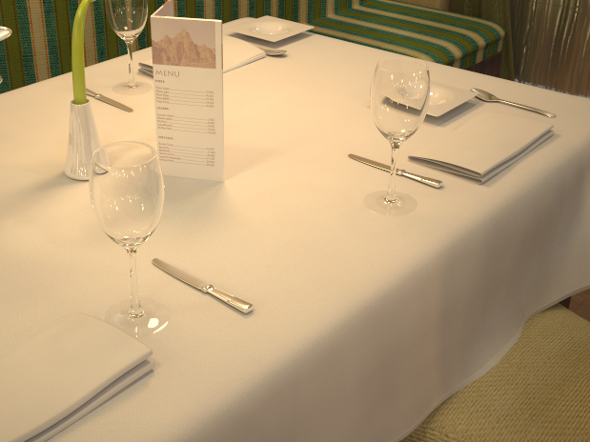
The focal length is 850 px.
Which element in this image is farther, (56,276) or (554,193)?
(554,193)

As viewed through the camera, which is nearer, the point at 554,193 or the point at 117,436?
the point at 117,436

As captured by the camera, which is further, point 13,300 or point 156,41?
point 156,41

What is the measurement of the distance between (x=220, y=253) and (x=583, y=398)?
0.62m

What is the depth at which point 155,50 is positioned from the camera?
1.31m

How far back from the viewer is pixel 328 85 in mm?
1807

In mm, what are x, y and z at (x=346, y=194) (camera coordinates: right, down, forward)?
(82, -42, 1370)

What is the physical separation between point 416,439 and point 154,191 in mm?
634

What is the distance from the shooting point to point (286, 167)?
4.77ft

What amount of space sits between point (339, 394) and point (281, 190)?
0.39 metres

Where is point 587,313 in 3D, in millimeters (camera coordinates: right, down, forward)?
(803, 254, 2420)

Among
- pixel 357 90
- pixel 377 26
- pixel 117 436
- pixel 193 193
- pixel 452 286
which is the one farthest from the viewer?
pixel 377 26

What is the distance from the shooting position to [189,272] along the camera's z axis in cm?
116

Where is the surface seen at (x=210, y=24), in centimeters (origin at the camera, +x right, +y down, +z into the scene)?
(-13, -30, 127)

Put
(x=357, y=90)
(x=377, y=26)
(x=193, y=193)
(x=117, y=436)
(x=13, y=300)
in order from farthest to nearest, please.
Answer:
1. (x=377, y=26)
2. (x=357, y=90)
3. (x=193, y=193)
4. (x=13, y=300)
5. (x=117, y=436)

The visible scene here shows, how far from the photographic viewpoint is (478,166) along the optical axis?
1426 millimetres

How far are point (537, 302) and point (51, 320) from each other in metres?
0.89

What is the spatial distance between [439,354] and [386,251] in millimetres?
195

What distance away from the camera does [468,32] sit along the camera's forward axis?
11.7 feet

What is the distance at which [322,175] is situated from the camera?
4.69 ft

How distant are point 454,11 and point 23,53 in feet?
6.92

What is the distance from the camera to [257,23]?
6.99 feet

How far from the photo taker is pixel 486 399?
136cm
